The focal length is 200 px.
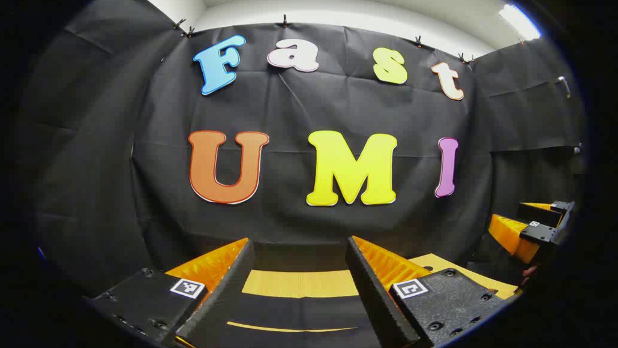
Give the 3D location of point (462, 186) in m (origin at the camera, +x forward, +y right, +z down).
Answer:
(0.730, 0.759, 0.087)

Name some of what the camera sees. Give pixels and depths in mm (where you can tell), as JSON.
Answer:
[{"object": "light wooden table", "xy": [300, 282], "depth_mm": 596}, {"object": "jeans", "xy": [295, 306]}, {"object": "black cloth wall", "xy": [306, 213], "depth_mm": 687}]

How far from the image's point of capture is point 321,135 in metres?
0.68

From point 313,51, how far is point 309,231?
0.83 metres

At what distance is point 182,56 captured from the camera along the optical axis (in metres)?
0.61

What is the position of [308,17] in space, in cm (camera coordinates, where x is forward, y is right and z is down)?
(65.1, 0.5, -87.7)

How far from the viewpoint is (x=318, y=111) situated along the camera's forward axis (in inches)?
26.25

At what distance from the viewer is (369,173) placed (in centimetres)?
69.3

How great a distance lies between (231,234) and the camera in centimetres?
67.0

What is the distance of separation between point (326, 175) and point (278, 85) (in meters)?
0.43

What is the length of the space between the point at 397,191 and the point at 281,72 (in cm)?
70.4

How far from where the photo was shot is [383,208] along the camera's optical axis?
2.314 ft

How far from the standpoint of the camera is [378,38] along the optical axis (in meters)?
0.67

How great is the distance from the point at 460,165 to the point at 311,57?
2.908 ft

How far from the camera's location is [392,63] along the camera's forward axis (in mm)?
677
